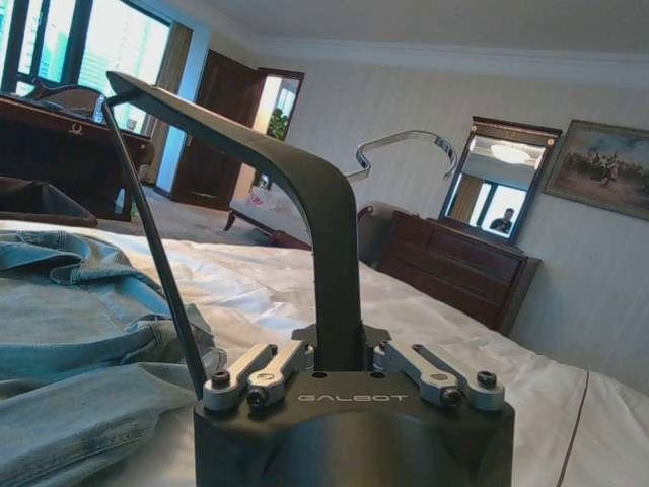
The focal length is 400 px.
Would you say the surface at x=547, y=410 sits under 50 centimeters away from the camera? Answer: No
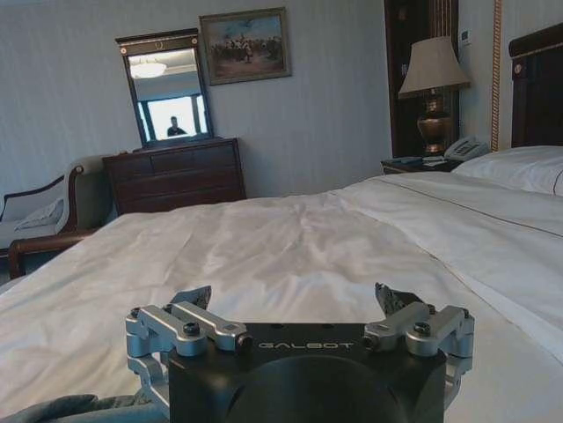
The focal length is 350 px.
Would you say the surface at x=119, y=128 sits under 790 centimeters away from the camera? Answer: Yes
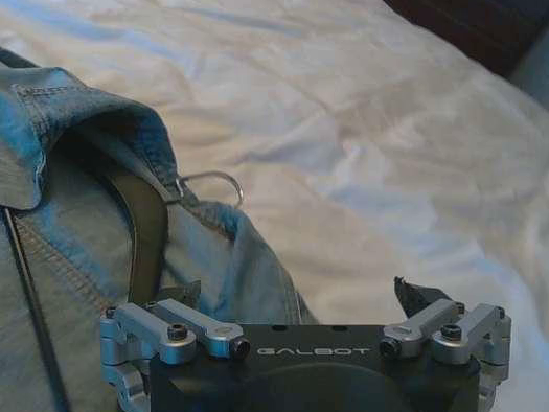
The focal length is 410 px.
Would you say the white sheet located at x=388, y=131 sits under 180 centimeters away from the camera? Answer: Yes
